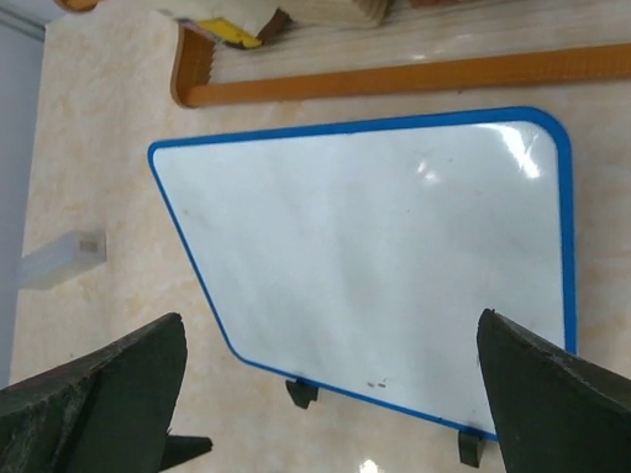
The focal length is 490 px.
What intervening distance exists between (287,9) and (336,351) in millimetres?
302

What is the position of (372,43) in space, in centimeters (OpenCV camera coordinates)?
(5.1, -16.9, 43.0)

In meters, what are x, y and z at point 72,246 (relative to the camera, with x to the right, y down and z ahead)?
(-0.308, 0.013, 0.630)

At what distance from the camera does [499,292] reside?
24.8 centimetres

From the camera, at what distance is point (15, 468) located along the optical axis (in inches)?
2.96

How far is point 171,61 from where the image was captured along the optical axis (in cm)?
62.2

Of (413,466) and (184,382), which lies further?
(184,382)

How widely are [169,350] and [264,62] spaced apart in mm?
429

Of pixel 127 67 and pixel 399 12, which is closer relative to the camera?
pixel 399 12

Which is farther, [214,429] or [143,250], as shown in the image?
[143,250]

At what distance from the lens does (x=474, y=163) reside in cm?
22.2

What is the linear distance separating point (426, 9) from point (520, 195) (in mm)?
249

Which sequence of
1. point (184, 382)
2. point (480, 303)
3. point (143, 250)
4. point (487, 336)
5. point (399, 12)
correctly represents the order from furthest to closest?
1. point (143, 250)
2. point (184, 382)
3. point (399, 12)
4. point (480, 303)
5. point (487, 336)

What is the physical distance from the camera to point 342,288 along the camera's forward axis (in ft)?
1.051

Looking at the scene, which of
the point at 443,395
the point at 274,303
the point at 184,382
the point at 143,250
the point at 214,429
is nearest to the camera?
the point at 443,395

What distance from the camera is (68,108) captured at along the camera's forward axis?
2.539ft

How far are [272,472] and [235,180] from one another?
0.915 feet

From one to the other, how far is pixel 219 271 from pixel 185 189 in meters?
0.072

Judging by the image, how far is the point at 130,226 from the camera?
0.629m

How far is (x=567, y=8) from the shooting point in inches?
13.08

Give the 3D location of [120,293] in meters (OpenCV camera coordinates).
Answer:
(-0.246, 0.073, 0.624)

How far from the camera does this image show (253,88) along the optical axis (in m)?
0.488

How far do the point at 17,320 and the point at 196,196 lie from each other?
23.61 inches
